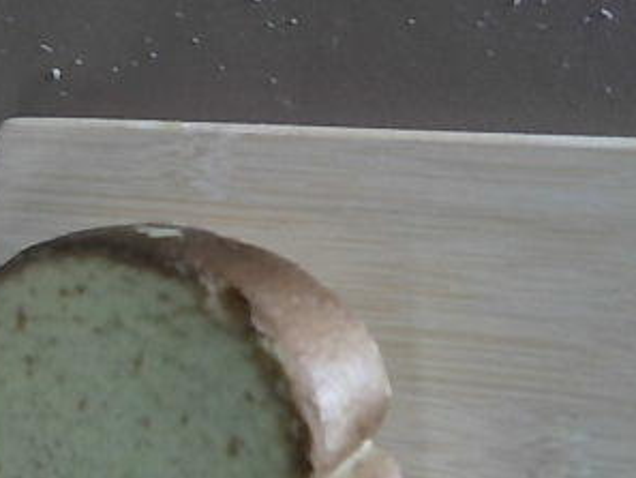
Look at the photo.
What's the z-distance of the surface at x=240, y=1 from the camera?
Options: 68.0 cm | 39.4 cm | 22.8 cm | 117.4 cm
22.8 cm

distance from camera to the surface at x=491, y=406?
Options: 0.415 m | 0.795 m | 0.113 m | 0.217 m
0.217 m

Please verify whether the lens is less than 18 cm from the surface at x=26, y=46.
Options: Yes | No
No

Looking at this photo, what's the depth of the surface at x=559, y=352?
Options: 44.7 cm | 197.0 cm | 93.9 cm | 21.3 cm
21.3 cm

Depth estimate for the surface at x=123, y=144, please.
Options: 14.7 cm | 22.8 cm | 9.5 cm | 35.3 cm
22.8 cm

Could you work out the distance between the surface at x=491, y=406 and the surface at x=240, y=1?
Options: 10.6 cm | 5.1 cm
10.6 cm

